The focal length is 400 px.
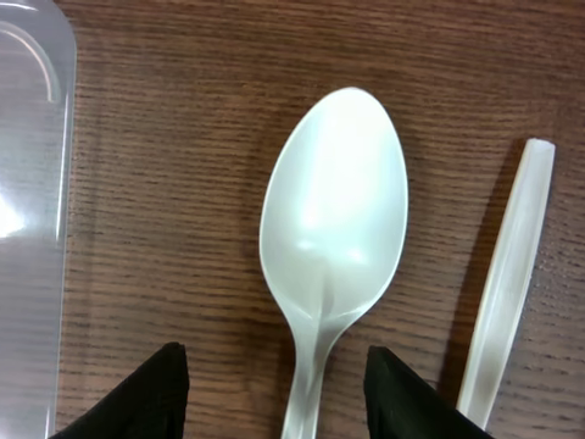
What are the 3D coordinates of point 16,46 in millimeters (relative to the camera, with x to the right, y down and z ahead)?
(-82, -51, 112)

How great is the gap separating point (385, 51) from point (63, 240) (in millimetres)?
109

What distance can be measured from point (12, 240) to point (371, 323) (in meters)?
0.108

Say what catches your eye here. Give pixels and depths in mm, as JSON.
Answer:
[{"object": "pale utensil handle", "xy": [505, 281], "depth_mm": 112}, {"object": "white spoon", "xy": [334, 207], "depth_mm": 103}]

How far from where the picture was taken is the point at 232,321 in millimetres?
114

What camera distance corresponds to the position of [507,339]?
0.114 meters

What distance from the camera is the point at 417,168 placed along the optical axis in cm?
11.5

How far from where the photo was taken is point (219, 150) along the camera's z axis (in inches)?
4.48

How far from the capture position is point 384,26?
0.378 feet

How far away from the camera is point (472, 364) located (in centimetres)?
11.4

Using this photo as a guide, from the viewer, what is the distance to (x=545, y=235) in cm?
11.6

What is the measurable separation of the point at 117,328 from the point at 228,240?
0.041m

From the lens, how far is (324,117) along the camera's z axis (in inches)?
4.01

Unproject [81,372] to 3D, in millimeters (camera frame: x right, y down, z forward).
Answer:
(-62, 45, 113)

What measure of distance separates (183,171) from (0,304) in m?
0.067
